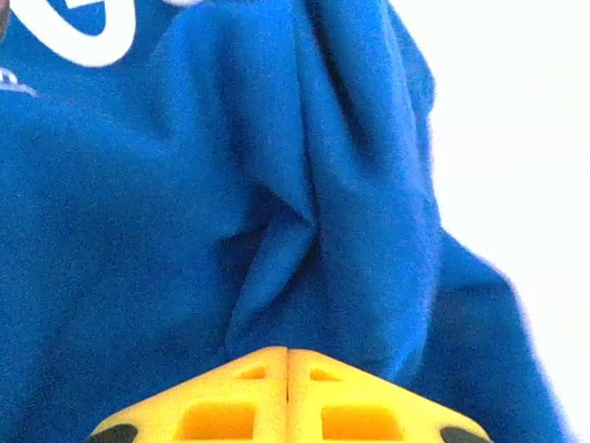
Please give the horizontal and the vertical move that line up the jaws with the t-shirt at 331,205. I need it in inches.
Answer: right: 0.4 in / up: 0.7 in
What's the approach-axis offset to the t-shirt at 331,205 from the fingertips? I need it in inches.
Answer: roughly 1.4 in
